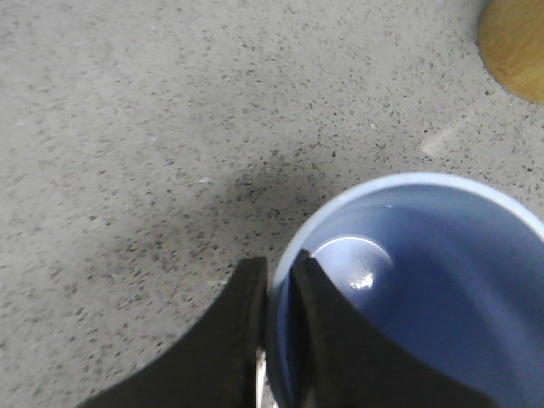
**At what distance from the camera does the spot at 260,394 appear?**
Estimated at 0.095 metres.

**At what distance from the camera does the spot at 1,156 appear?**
Estimated at 0.235 metres.

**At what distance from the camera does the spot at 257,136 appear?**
Estimated at 0.246 metres.

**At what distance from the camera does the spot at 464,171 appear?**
Estimated at 0.249 metres.

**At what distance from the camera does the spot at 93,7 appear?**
Estimated at 0.252 metres.

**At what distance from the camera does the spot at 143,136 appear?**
Estimated at 0.242 metres.

